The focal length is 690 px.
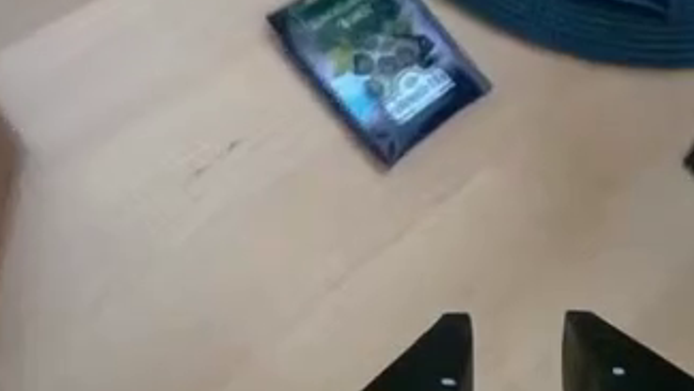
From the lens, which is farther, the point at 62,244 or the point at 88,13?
the point at 88,13

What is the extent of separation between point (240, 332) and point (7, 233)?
8.3cm

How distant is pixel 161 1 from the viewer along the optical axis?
0.275 meters

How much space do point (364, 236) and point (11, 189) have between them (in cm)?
12.1

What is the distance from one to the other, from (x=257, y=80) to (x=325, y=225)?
0.063m

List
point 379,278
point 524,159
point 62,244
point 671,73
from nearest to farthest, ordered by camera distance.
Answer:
1. point 62,244
2. point 379,278
3. point 524,159
4. point 671,73

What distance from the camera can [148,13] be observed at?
273 millimetres

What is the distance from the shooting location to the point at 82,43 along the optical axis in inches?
10.41

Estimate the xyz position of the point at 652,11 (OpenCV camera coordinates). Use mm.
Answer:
(151, -91, 328)

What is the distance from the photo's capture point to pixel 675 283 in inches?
11.63

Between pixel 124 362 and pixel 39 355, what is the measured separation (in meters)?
0.026

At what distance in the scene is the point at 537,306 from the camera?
0.278 m

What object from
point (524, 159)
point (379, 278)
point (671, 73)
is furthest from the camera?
point (671, 73)

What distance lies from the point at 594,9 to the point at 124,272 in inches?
9.36

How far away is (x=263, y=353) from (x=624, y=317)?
6.05 inches

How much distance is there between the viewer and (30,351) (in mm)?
235

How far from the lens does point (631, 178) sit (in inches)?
11.98

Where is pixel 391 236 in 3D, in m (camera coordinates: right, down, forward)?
(0.018, 0.016, 0.272)

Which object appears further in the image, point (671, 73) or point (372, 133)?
point (671, 73)

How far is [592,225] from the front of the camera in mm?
294

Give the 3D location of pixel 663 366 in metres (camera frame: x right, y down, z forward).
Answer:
(0.038, 0.021, 0.079)

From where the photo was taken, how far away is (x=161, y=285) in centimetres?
24.9

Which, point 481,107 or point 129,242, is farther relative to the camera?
point 481,107
